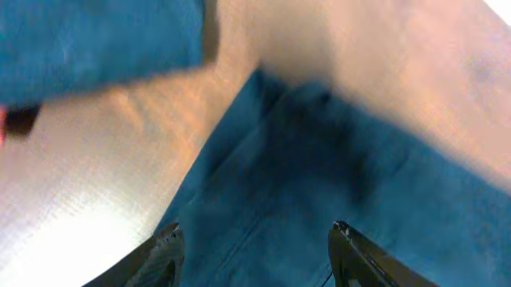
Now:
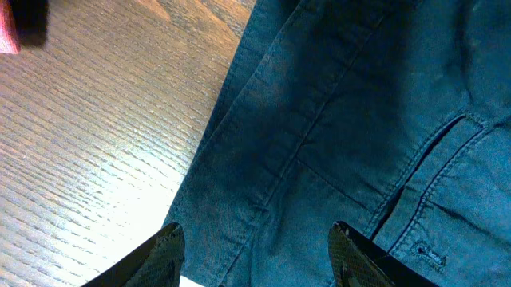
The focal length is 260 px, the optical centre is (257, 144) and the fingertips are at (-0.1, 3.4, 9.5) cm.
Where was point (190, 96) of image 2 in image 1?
[154, 186]
